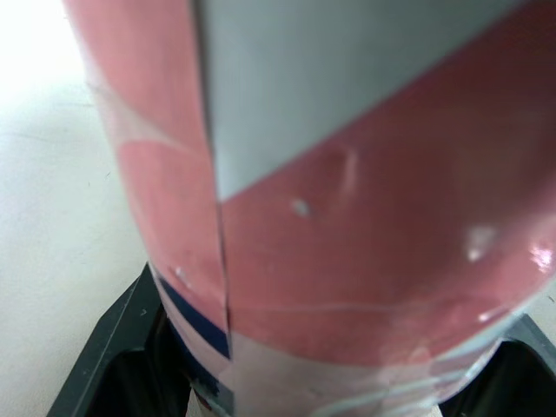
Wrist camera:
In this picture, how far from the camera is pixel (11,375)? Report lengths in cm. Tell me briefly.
Pixel (11,375) lies at roughly 8.7 cm from the camera.
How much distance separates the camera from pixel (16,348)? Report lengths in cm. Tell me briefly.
The distance from the camera to pixel (16,348) is 9.2 cm.
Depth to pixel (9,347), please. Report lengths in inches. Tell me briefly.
Along the camera's viewing axis, pixel (9,347) is 3.6 in out.
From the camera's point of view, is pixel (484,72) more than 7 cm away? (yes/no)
no
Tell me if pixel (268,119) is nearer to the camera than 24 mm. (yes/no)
no
